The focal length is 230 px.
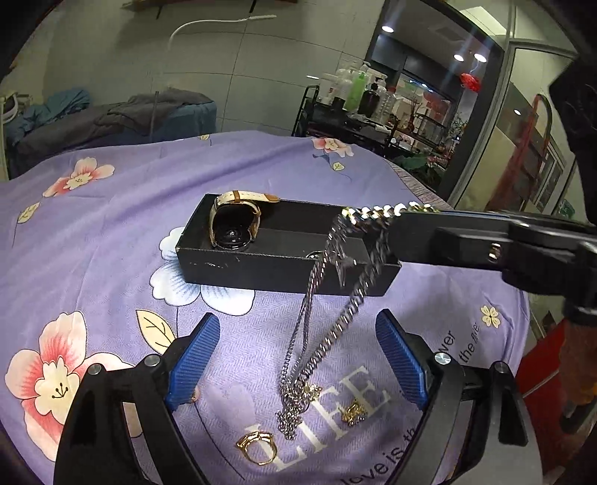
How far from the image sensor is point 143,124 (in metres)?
0.61

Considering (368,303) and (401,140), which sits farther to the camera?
(401,140)

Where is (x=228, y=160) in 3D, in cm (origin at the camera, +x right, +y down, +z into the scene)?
(-11.3, -14.7, 34.0)

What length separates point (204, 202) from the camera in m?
0.22

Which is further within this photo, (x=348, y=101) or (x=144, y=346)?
(x=348, y=101)

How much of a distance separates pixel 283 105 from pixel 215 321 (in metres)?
1.41

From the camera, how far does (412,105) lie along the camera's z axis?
3260mm

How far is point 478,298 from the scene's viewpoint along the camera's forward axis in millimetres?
230

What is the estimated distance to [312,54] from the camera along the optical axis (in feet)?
3.13

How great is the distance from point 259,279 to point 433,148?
4743 mm

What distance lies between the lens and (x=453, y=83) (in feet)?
8.97

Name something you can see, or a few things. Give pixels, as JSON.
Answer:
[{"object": "chain", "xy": [328, 316]}]

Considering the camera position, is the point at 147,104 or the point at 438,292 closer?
the point at 438,292

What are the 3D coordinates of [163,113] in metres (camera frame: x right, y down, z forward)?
(-0.513, -0.526, 0.646)

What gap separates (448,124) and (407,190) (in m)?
4.60

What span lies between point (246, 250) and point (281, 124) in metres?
1.30

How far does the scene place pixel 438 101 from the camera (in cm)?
309.0

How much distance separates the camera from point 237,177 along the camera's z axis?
0.34 metres
